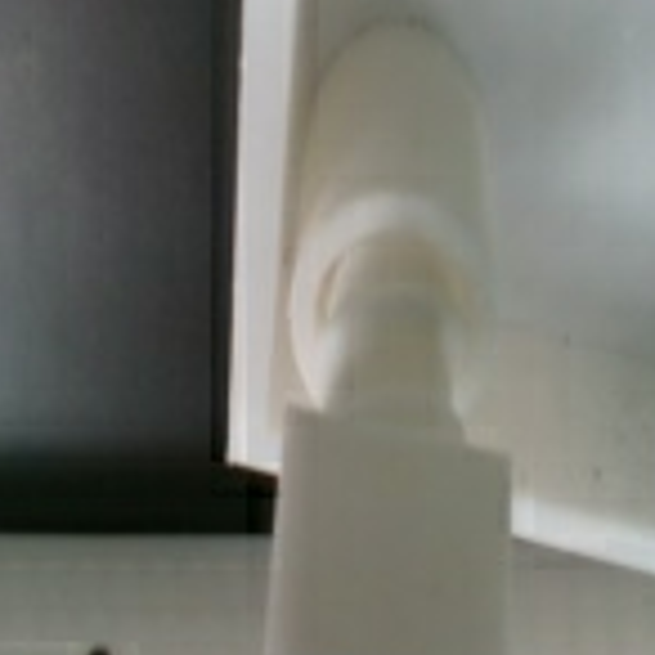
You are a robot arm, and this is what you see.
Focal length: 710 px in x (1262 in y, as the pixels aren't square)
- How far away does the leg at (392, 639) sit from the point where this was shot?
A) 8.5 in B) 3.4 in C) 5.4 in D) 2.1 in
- B
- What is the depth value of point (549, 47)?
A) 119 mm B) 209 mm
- A
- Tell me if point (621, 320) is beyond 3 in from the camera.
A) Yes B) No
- A
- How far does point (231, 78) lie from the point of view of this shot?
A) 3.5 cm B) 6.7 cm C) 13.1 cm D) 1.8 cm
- C
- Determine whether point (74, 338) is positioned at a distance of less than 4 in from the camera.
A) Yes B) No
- B
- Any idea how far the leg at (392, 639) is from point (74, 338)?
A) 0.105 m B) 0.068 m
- A
